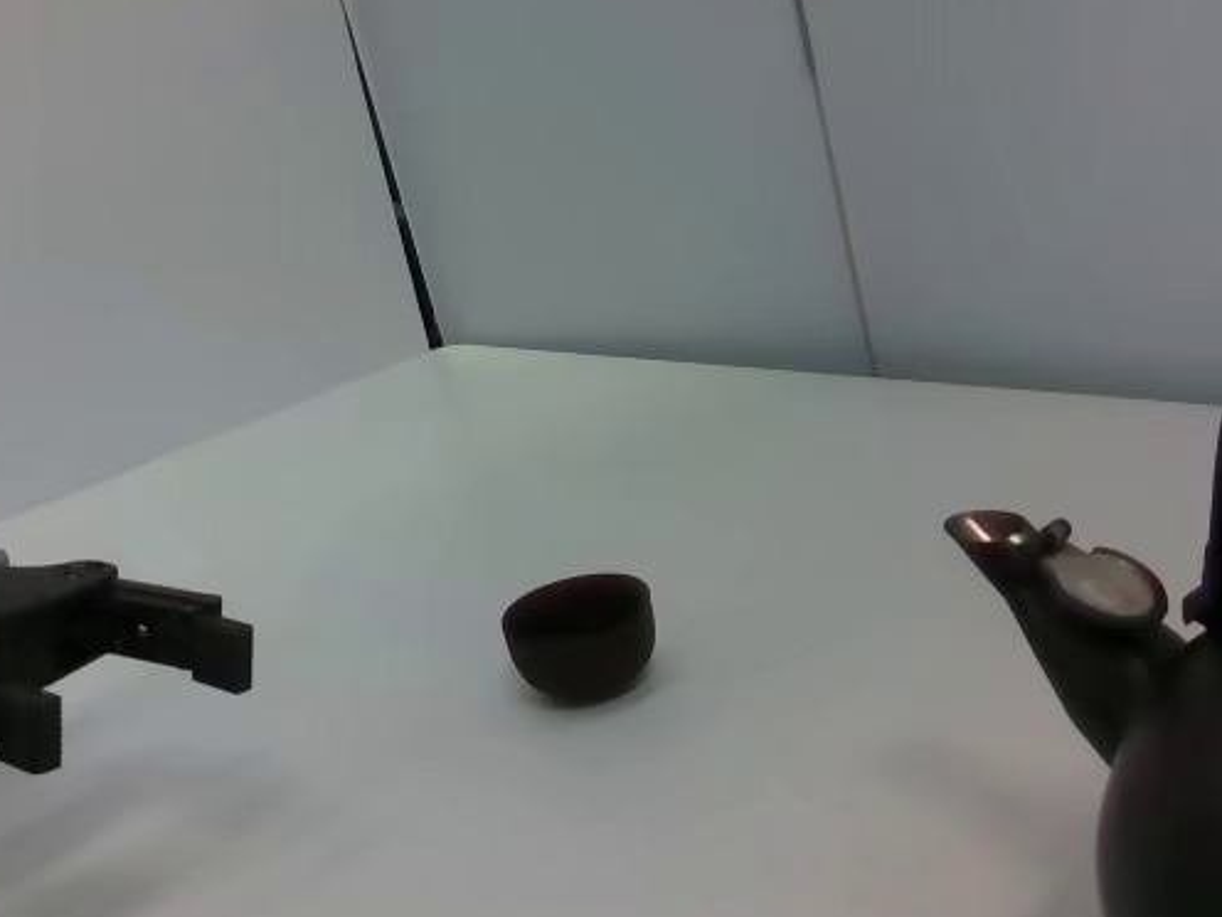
- First claim: the spout is nearer the camera than the teacup. Second claim: the teacup is nearer the camera than the spout. Which is false, the second claim or the first claim?
- The second claim
- Suppose the teacup and the spout were shifted, keeping their distances from the camera, so it looked straight through both. Which would be at the back, the teacup or the spout?
- The teacup
- From the camera's view, is it untrue that the teacup is not to the right of the spout?
- No
- Pushing the spout from its left side in the image, would it travel toward the edge or the middle of the photo?
- The edge
